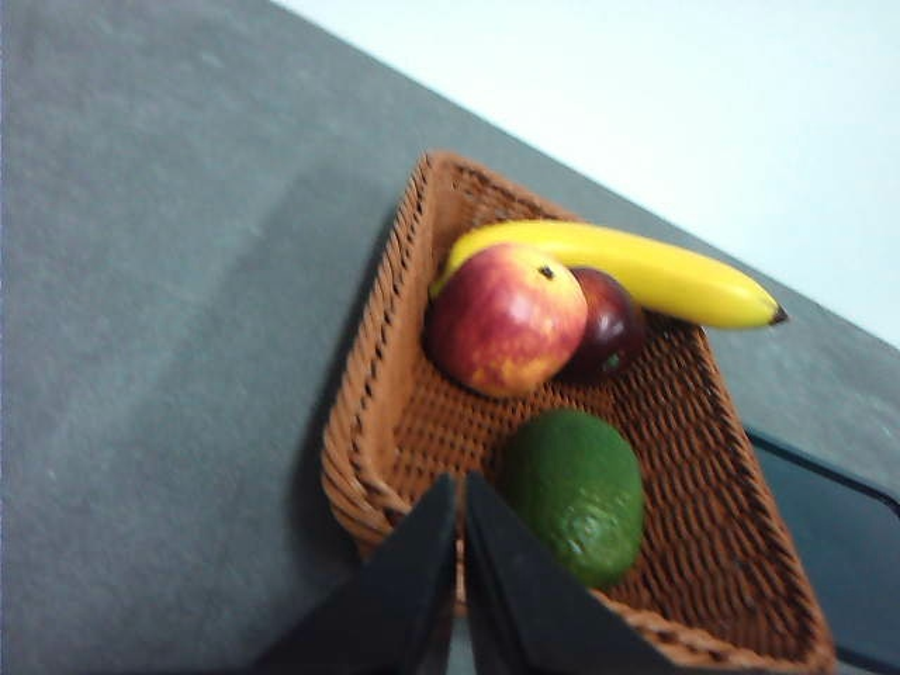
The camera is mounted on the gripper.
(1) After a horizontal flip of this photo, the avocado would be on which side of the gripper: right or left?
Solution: Left
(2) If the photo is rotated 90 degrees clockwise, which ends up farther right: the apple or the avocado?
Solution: The apple
